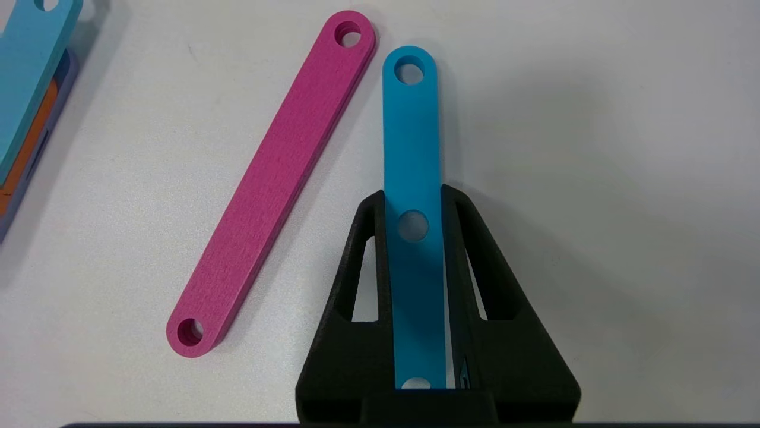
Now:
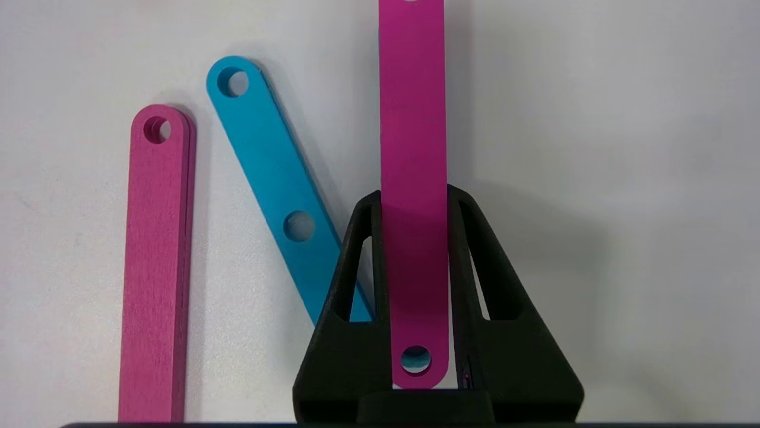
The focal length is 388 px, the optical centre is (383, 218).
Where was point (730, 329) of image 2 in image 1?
out of view
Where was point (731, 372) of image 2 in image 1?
out of view
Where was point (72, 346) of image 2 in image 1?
[180, 189]
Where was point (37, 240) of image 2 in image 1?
[194, 85]
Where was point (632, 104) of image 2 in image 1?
out of view
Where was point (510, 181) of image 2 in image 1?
[642, 220]
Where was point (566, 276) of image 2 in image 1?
[657, 331]
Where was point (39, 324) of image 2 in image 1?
[162, 158]
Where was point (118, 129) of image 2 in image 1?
[307, 21]
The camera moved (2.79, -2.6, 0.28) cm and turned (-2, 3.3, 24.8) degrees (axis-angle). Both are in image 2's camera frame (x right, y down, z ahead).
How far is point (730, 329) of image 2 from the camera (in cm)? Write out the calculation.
Same point in image 1: out of view, so can't triangulate
Depth by eye ≈ 12.6 cm
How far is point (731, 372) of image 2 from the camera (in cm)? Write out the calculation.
Same point in image 1: out of view, so can't triangulate
Depth by eye ≈ 12.6 cm
